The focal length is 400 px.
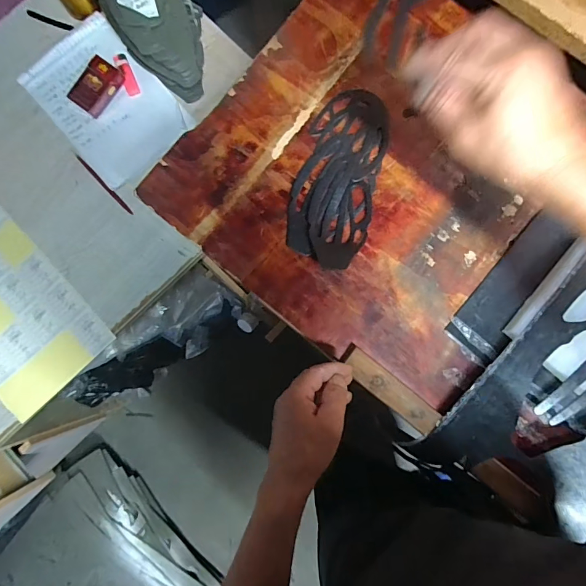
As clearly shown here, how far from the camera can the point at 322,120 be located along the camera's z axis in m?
0.560

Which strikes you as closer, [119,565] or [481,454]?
[481,454]

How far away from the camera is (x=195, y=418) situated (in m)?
1.364

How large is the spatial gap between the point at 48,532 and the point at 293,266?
115.7 cm

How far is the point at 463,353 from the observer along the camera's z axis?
0.524m

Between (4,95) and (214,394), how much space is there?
98.9 centimetres

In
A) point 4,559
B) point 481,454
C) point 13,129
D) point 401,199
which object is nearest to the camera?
point 481,454

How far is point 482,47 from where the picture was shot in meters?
0.294

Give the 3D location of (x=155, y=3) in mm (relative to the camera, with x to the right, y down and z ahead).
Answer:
(-192, -404, 557)

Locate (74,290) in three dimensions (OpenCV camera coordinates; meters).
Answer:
(-0.366, -0.005, 0.669)

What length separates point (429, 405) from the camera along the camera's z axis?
19.66 inches

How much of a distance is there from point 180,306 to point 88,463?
593mm

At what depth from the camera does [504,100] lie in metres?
0.279

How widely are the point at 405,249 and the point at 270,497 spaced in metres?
0.349

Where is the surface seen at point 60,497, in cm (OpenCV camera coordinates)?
(-67.9, 59.4, 116.2)

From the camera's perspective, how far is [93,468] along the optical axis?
1205 millimetres

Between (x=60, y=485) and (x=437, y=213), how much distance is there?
1.284m

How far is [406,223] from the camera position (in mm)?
546

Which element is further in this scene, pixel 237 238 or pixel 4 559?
pixel 4 559

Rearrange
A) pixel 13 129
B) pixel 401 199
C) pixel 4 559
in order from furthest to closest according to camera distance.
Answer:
pixel 4 559, pixel 13 129, pixel 401 199

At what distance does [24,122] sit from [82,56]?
0.153 meters

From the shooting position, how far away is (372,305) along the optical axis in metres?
0.534
